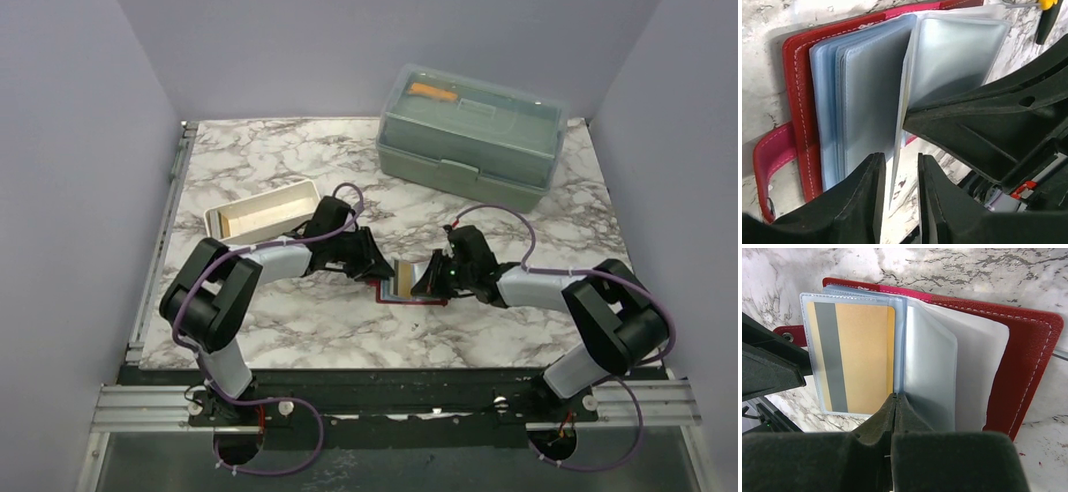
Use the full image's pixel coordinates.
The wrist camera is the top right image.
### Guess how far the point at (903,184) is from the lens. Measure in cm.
Approx. 26.9 cm.

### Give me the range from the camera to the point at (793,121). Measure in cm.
Approx. 14.2 cm.

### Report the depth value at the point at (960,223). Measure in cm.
Approx. 6.9 cm.

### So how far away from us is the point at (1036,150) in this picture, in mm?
Approx. 186 mm.

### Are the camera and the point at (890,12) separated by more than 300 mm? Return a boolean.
False

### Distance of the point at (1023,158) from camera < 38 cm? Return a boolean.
True

